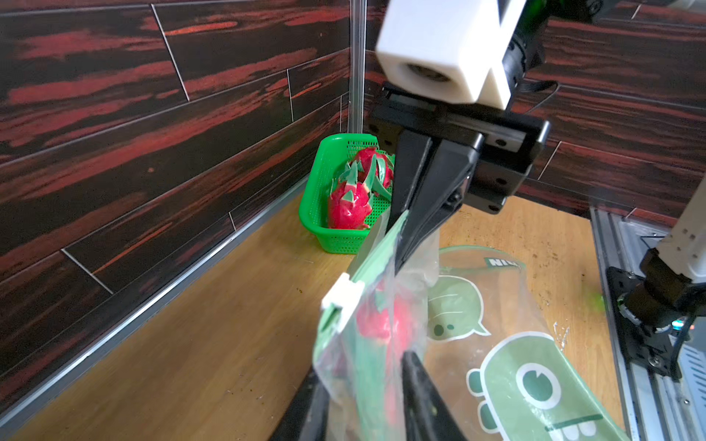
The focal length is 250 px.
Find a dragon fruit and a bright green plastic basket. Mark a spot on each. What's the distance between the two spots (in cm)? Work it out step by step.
Dragon fruit: pixel (349, 201), depth ~ 49.6 cm
Bright green plastic basket: pixel (339, 147), depth ~ 68.3 cm
Offset in the image plane ~ 15.8 cm
Depth offset = 68.3 - 49.6 = 18.7 cm
Total distance = sqrt(offset in the image plane**2 + depth offset**2) = sqrt(15.8**2 + 18.7**2) = 24.5 cm
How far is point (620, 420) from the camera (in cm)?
34.1
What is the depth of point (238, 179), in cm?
52.2
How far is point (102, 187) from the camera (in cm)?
33.0
